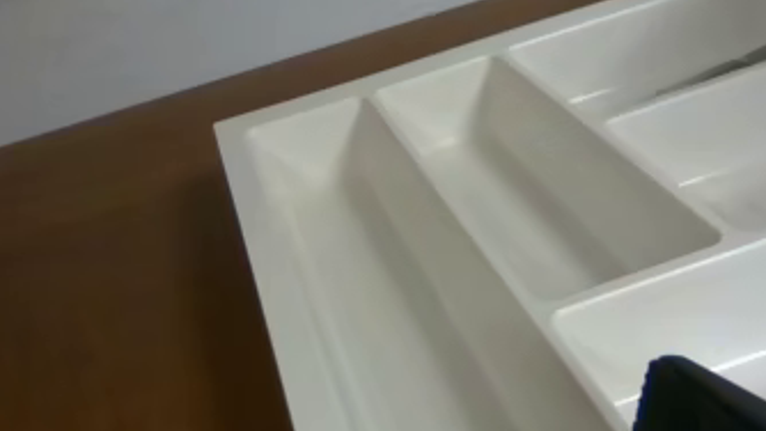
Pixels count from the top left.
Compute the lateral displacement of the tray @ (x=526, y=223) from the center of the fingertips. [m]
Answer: 0.119 m right
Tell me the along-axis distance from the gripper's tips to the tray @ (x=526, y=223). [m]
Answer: 0.251 m
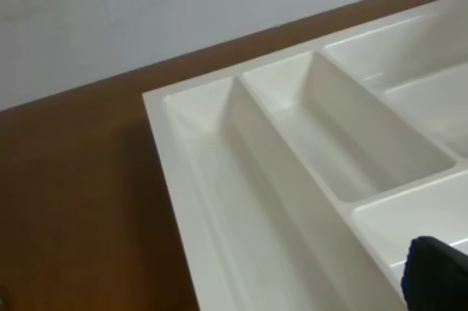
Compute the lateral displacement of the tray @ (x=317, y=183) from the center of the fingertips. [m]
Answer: 0.077 m right
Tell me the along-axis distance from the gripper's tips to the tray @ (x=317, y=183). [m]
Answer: 0.158 m
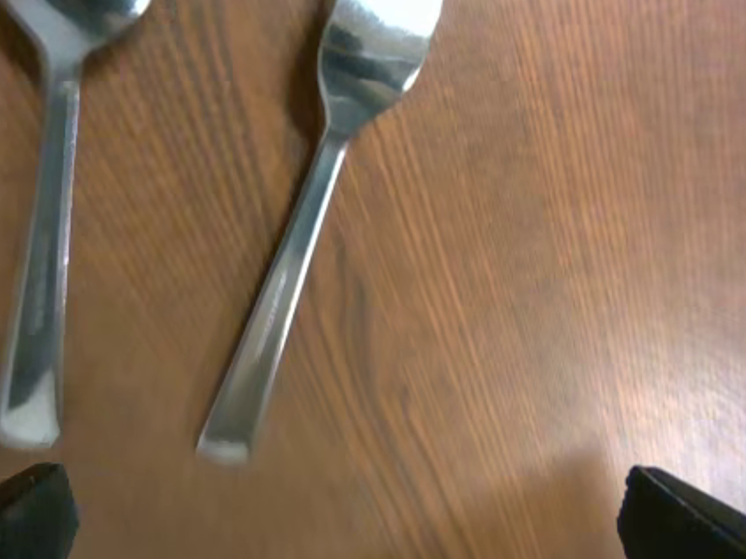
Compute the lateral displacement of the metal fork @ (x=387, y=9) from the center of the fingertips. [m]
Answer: 0.011 m right
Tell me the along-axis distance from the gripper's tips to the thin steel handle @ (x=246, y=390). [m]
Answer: 0.089 m
